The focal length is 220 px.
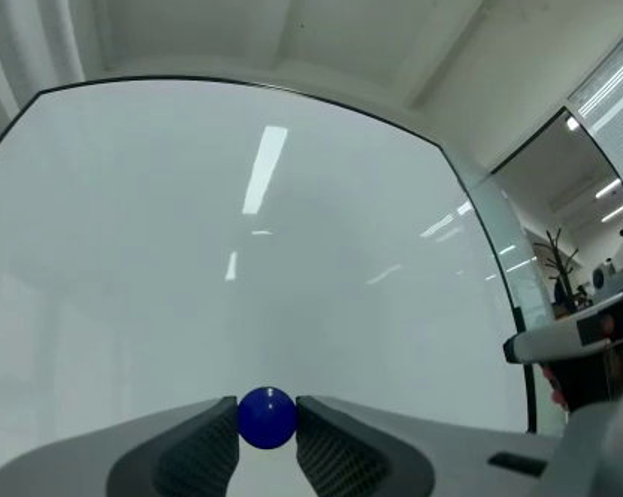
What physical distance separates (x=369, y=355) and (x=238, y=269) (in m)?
0.20

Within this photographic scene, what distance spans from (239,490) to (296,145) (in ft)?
1.67

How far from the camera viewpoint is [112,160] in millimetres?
259

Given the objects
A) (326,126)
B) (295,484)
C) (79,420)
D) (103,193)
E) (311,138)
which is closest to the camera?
(79,420)

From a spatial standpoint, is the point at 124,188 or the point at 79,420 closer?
the point at 79,420

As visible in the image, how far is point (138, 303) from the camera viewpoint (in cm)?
18.7

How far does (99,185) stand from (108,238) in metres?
0.10

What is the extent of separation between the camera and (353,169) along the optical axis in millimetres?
447

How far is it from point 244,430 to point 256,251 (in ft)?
0.70

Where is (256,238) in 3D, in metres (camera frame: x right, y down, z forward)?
(-0.069, -0.014, 0.283)

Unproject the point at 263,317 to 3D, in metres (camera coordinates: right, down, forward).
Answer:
(-0.051, 0.075, 0.236)

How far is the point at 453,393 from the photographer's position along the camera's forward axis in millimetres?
293

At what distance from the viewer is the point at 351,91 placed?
2111 mm

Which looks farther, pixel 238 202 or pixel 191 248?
pixel 238 202

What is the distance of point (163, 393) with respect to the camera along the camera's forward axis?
0.16m

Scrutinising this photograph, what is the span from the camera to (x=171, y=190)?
0.886 feet

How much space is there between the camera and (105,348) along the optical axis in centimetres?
15.1

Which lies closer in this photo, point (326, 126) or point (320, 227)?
point (320, 227)

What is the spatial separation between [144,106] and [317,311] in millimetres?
487

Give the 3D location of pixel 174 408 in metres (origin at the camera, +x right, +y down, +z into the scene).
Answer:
(-0.124, 0.147, 0.152)

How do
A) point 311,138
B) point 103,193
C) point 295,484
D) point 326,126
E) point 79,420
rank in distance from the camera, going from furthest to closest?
point 326,126, point 311,138, point 103,193, point 295,484, point 79,420

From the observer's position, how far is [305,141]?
0.44 meters

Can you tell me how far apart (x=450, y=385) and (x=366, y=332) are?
182 millimetres
